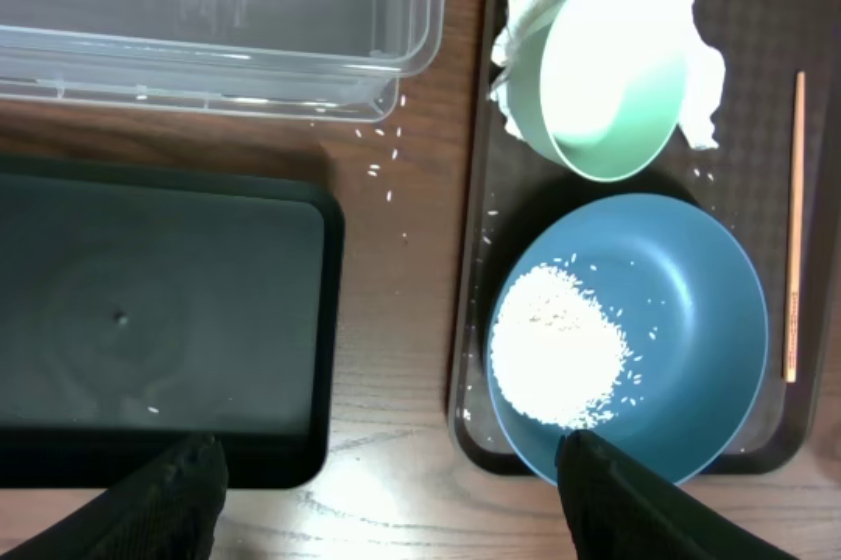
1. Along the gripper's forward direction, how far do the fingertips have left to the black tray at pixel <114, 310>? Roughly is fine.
201 millimeters
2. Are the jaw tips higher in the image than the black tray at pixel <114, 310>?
no
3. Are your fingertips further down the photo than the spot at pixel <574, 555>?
no
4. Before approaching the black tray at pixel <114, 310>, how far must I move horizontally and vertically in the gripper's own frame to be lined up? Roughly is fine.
169 millimeters left and 81 millimeters down
